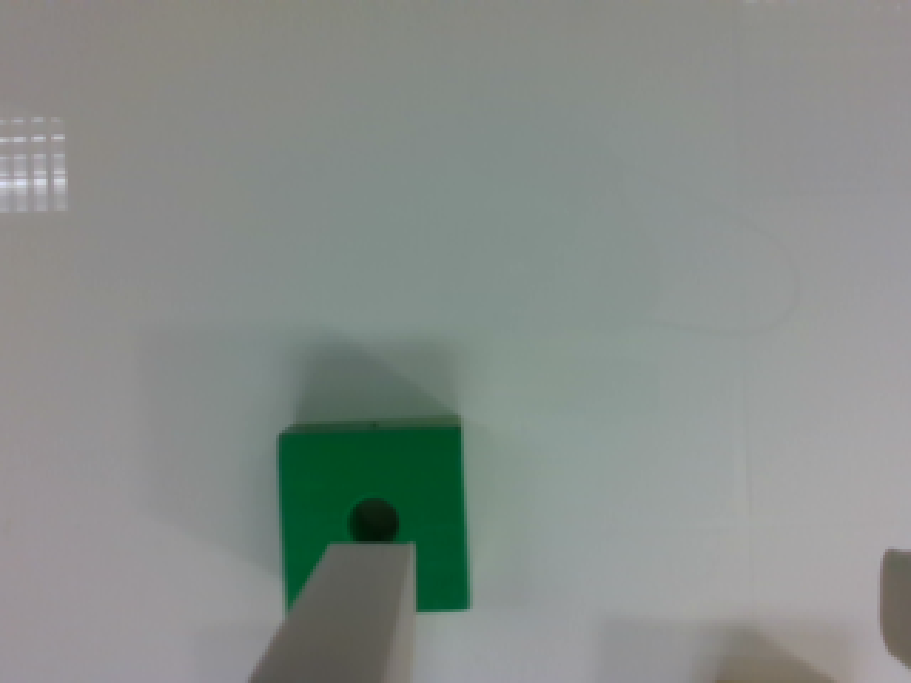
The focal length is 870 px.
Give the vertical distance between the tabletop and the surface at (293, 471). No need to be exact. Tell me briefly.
It's 29 mm up.
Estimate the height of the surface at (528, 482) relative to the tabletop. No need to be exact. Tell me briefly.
It's 0 mm up.
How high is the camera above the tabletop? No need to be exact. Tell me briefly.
The camera is at 312 mm.
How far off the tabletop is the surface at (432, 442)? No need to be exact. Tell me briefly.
Its height is 28 mm.
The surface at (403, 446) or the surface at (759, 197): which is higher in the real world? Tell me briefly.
The surface at (403, 446) is higher.
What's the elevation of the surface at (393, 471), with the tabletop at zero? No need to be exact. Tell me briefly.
Its height is 28 mm.
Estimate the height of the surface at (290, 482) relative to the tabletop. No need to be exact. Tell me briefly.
Its height is 29 mm.
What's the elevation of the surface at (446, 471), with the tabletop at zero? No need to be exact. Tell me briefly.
Its height is 28 mm.
